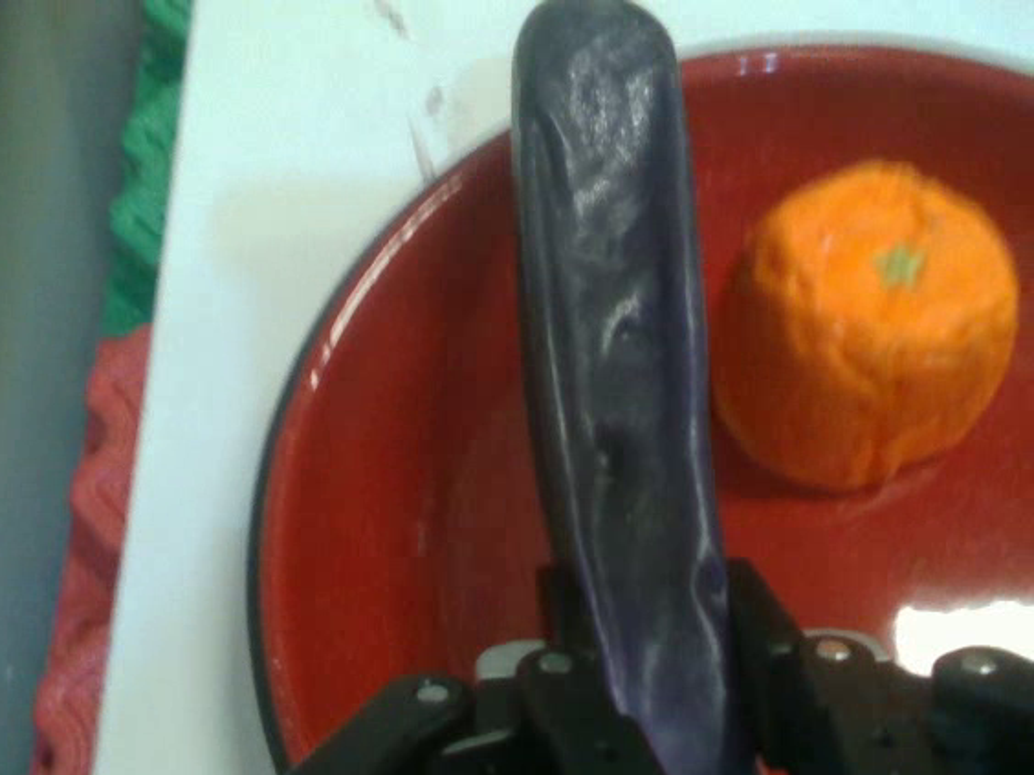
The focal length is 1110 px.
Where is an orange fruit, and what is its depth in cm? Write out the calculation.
Pixel: (869, 327)
Edges: (779, 475), (945, 185)
Span in the image = √((945 - 779)² + (475 - 185)²) = 334 px
True span ≈ 6.9 cm
Distance = focal length × true span / span in the image = 1110 × 6.9 / 334 = 22.9 cm
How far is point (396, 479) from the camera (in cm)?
26.2
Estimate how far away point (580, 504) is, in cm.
17.1
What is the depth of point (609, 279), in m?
0.178
